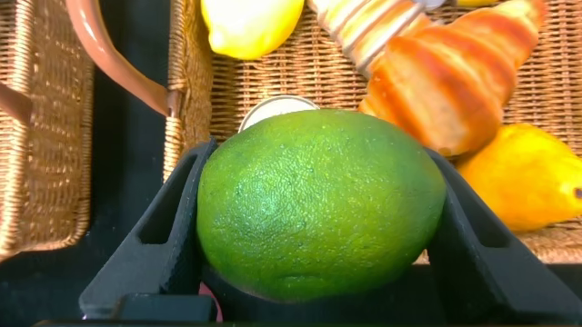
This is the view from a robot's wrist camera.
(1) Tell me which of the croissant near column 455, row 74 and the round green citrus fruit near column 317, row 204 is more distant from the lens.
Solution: The croissant
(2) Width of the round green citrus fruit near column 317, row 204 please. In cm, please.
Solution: 7.3 cm
